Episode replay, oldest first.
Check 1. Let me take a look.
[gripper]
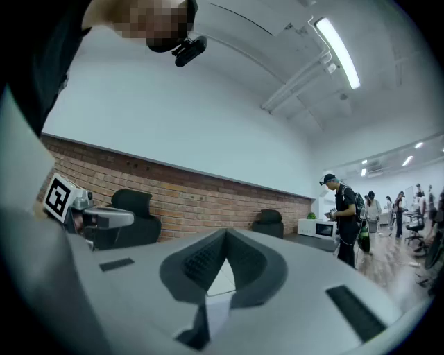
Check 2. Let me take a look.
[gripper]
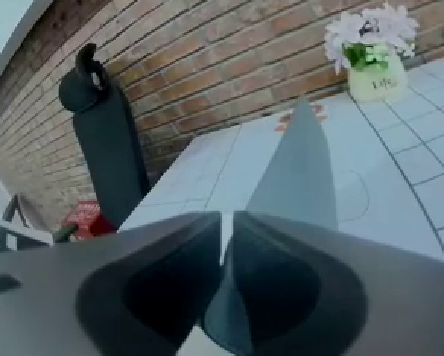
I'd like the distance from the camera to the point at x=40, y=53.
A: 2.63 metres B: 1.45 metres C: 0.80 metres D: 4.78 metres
C
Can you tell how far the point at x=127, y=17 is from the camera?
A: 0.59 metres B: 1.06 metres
A
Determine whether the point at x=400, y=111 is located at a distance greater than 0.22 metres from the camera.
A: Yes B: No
A
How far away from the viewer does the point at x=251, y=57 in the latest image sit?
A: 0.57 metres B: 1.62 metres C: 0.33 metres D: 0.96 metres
A
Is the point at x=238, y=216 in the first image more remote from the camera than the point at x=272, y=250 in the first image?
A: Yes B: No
A
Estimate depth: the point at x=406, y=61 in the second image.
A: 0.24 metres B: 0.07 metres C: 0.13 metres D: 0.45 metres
D
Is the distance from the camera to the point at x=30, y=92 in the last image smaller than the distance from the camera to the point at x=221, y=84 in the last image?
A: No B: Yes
A
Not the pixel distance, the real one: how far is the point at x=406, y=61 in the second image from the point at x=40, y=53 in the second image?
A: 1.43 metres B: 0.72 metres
A
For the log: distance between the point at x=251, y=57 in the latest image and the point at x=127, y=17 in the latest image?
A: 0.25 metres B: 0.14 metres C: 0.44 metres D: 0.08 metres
C
